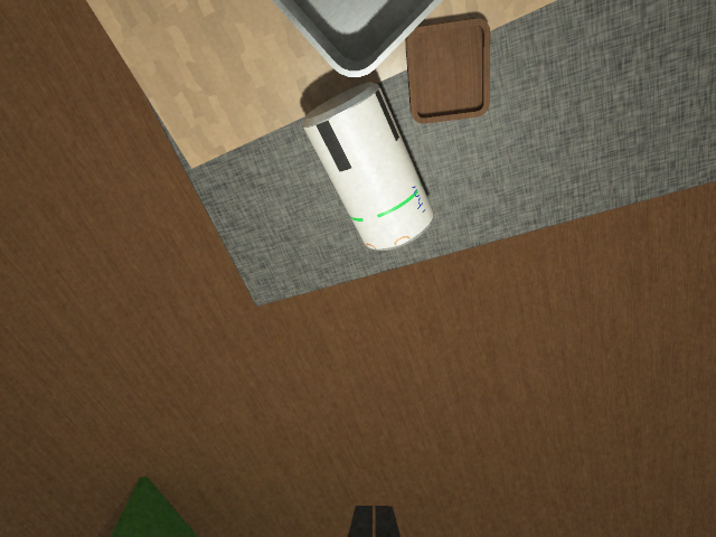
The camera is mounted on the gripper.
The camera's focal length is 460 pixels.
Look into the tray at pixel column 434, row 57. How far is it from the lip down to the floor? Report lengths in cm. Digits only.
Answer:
0.8
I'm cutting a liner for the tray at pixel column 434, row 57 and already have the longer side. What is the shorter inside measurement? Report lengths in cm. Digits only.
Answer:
5.4
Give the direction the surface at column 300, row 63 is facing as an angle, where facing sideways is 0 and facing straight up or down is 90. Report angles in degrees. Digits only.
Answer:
90
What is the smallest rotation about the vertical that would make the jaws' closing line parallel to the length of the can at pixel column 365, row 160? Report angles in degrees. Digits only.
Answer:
66
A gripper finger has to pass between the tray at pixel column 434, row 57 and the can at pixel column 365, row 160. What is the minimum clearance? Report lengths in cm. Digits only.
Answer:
1.8
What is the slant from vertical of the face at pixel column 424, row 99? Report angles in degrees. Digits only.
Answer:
90
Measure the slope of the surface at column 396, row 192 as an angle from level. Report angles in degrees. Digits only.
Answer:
26
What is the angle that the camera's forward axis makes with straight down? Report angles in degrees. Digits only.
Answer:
30
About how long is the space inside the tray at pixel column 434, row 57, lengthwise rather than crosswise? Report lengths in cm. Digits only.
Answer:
6.2
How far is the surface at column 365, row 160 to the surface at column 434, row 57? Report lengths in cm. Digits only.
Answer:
10.4
